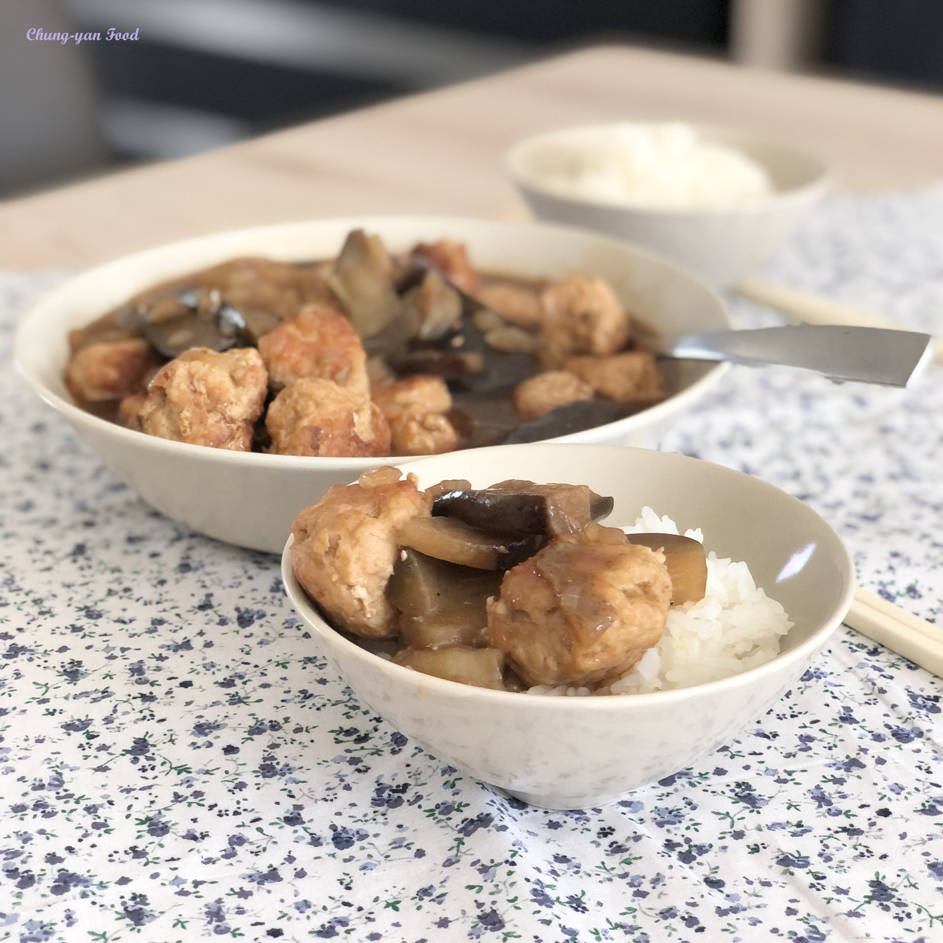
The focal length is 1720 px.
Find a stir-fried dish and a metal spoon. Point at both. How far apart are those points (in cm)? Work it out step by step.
Stir-fried dish: at (362, 357), depth ~ 47.8 cm
Metal spoon: at (806, 350), depth ~ 47.3 cm
Difference in the image plane ~ 12.2 cm
Depth difference = 47.8 - 47.3 = 0.5 cm
Total distance = sqrt(difference in the image plane**2 + depth difference**2) = sqrt(12.2**2 + 0.5**2) = 12.2 cm
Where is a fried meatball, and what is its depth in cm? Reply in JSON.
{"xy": [581, 608], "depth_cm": 35.9}
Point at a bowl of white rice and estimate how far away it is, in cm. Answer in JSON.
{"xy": [673, 675], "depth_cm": 37.8}
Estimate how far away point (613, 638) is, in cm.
35.9
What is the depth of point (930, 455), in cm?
55.1
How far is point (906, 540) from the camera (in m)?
0.495
